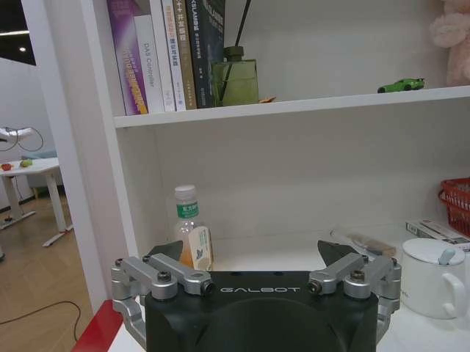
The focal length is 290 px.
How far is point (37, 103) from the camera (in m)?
4.722
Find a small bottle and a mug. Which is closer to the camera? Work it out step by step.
Small bottle: at (189, 236), depth ≈ 54.3 cm
Mug: at (435, 276), depth ≈ 42.6 cm
Depths: 42.6 < 54.3
Closer to the camera: mug
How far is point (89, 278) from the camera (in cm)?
82.0
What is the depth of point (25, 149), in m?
4.119
